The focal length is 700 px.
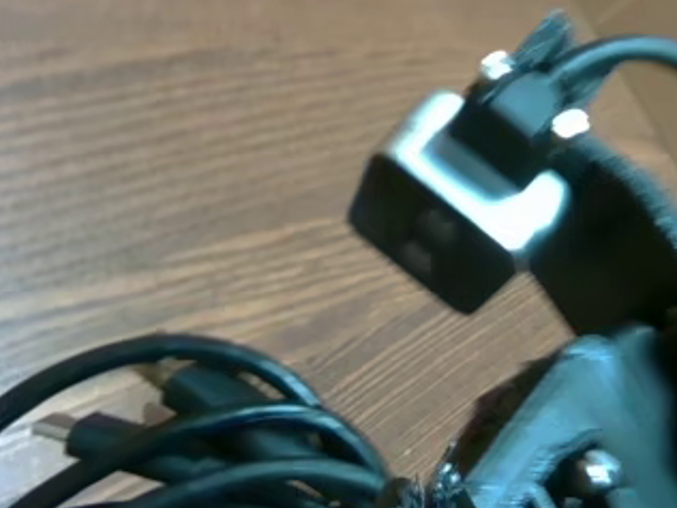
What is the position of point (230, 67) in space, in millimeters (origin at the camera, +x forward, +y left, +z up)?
(433, 63, 112)

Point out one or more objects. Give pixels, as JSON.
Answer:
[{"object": "small dark plug", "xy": [174, 391]}]

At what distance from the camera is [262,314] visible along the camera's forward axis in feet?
1.19

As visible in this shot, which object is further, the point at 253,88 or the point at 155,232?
the point at 253,88

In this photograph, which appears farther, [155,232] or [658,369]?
[155,232]

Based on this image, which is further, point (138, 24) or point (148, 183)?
point (138, 24)

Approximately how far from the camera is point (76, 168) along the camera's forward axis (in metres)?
0.34

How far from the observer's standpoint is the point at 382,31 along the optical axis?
0.55 m

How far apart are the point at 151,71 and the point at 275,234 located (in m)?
0.11

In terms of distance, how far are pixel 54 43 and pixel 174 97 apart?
0.06 m

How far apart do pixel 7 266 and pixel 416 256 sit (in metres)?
0.21

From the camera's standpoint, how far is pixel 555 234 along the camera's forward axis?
0.15 metres

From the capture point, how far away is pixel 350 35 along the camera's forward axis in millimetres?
524

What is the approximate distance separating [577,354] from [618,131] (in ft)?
2.36

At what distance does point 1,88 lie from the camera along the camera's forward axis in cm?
33.8

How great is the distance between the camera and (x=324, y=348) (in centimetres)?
37.5

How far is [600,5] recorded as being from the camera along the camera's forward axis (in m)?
0.85

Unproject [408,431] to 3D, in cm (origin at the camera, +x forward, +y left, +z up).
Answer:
(38.2, -3.9, -9.8)
